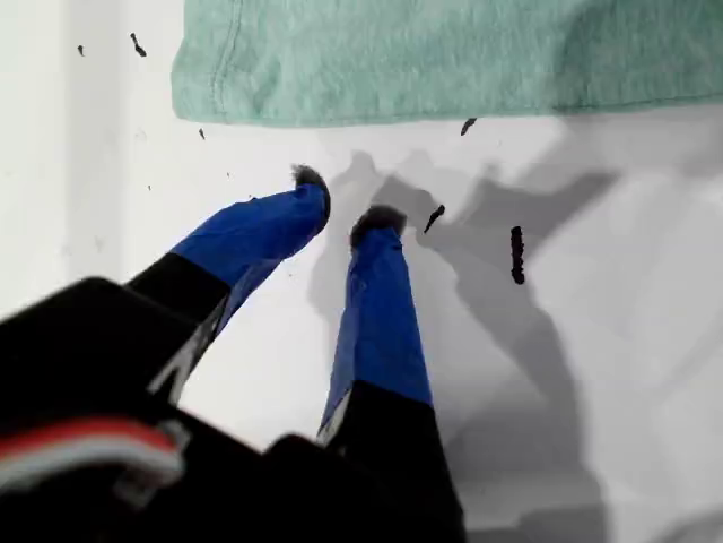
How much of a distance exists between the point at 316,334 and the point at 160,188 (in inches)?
3.23

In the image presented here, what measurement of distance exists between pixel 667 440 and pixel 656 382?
18 mm

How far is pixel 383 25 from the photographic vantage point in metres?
0.16

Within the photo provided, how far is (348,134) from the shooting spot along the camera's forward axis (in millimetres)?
179

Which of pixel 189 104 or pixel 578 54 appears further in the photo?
pixel 189 104

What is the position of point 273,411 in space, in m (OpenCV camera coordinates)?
(-0.033, 0.055, 0.220)

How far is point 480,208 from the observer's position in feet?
0.54

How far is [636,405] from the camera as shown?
16.0 centimetres

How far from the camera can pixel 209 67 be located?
18.5cm

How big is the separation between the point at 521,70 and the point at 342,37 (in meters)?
0.05

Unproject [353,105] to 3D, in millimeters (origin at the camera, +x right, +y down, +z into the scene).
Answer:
(-2, -52, 172)

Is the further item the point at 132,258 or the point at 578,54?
the point at 132,258

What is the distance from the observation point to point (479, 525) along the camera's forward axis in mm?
195

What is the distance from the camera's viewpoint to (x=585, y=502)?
0.17 meters

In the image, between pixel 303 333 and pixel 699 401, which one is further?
pixel 303 333

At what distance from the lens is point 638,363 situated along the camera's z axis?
15.7 cm

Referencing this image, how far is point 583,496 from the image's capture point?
6.87 inches

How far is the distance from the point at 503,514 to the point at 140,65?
20.2 cm

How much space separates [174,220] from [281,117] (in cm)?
6.3

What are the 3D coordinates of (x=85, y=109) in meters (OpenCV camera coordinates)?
(-0.106, -0.063, 0.217)

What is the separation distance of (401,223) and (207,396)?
0.12 meters
